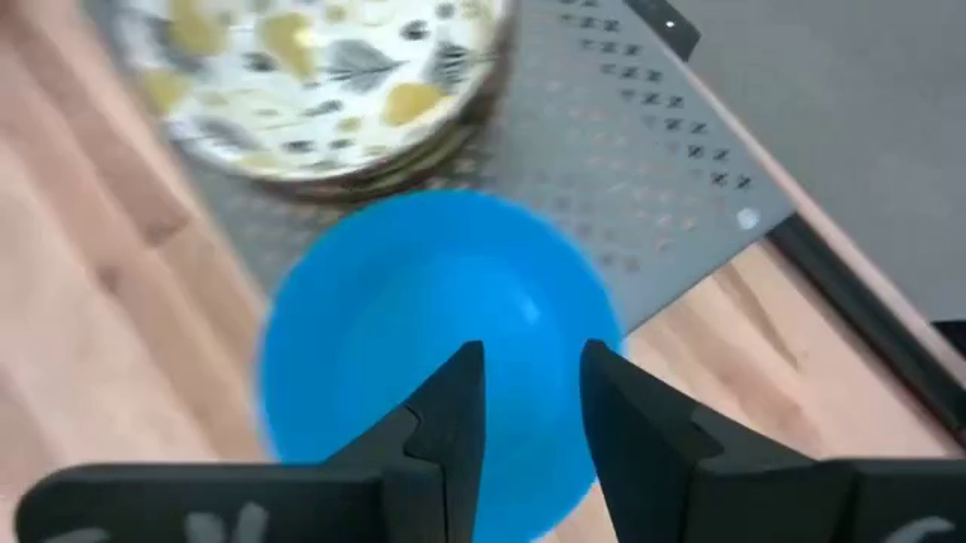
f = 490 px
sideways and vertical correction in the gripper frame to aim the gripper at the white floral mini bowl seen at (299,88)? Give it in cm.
8.3 cm to the left; 5.7 cm up.
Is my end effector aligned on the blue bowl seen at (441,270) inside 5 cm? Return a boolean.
True
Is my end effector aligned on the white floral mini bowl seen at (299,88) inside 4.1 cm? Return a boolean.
False
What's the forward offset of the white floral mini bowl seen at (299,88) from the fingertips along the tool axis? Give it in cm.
10.6 cm.
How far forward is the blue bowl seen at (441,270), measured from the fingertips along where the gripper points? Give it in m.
0.081 m.
